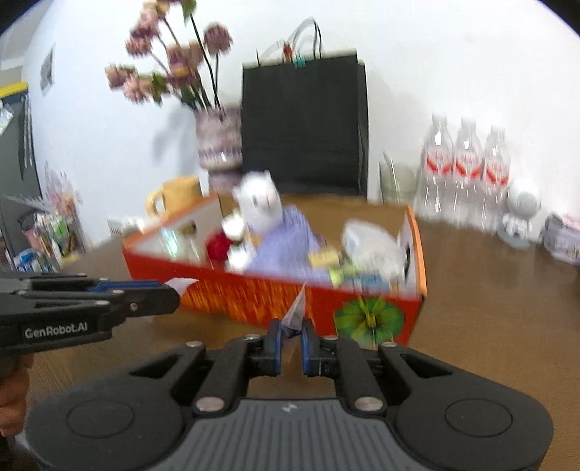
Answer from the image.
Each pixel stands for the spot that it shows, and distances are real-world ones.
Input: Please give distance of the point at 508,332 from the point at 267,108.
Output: Approximately 0.547 m.
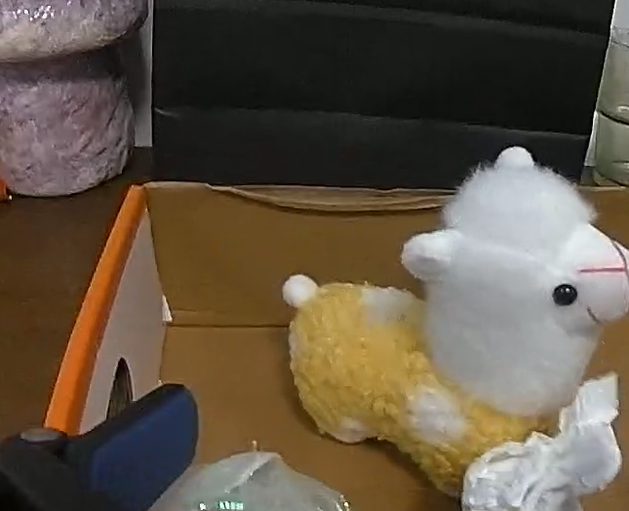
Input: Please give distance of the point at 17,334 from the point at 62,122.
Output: Approximately 0.155 m.
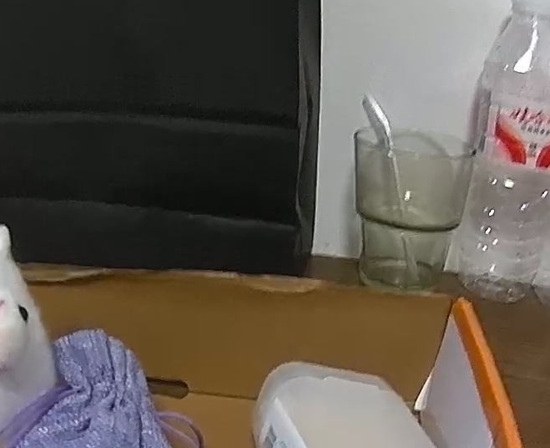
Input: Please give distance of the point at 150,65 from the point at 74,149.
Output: Approximately 0.081 m.
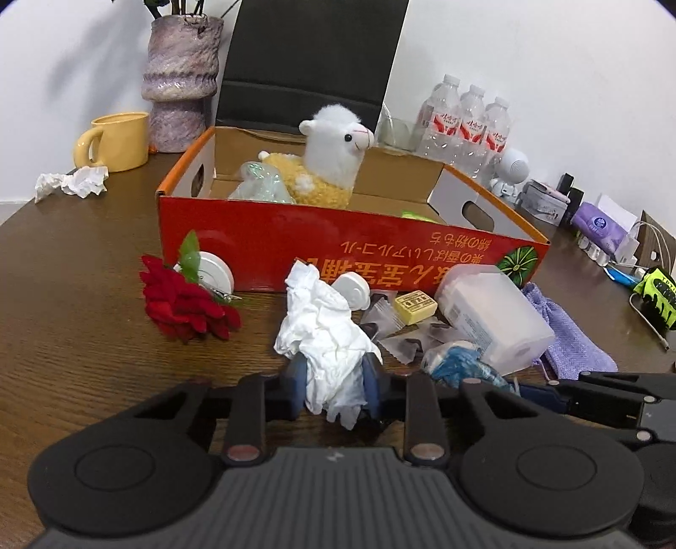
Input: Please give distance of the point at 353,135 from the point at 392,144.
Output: Approximately 0.329 m.
